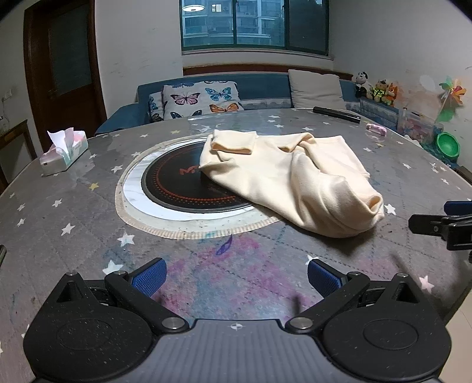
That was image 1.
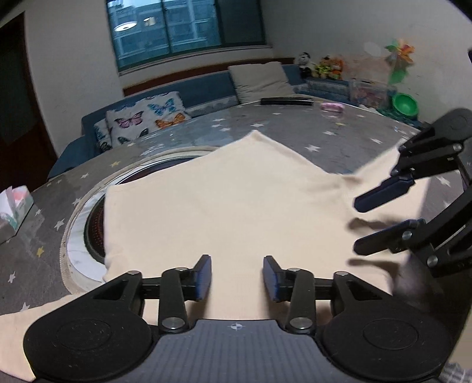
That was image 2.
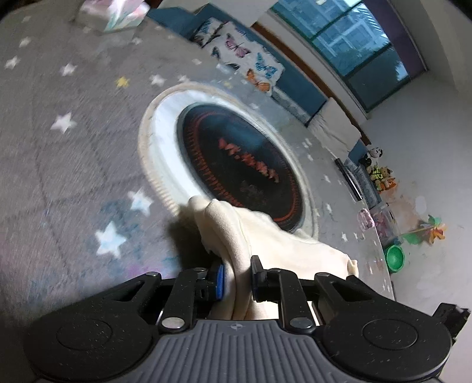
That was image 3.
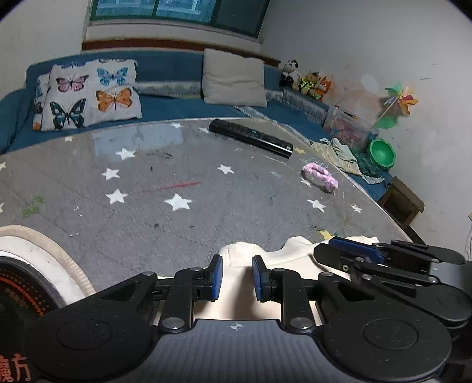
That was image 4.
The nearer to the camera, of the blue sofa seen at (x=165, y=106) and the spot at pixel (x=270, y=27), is the blue sofa seen at (x=165, y=106).
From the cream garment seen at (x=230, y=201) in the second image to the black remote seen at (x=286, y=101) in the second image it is 47.8 cm.
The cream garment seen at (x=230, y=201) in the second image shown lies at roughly 25.4 cm from the camera.
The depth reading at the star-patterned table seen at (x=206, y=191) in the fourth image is 26.6 cm.
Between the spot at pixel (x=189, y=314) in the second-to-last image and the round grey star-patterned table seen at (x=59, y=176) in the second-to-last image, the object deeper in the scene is the round grey star-patterned table seen at (x=59, y=176) in the second-to-last image.
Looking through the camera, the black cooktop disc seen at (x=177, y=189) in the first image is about 30.3 cm away.
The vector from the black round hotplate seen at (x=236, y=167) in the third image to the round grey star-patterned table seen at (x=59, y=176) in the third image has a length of 20.9 cm.
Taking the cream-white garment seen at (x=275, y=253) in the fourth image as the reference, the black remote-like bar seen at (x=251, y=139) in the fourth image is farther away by 18.7 cm.
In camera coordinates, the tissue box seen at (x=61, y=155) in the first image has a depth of 35.2 cm.
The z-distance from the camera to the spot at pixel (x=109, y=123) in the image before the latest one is 17.6 cm.
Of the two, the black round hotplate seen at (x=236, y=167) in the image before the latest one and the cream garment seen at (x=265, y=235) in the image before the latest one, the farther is the black round hotplate.
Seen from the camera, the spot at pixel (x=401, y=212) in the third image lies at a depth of 178.2 cm.
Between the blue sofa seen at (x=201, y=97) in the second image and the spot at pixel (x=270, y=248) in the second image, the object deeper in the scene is the blue sofa seen at (x=201, y=97) in the second image.
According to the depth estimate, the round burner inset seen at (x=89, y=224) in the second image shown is 26.3 cm from the camera.
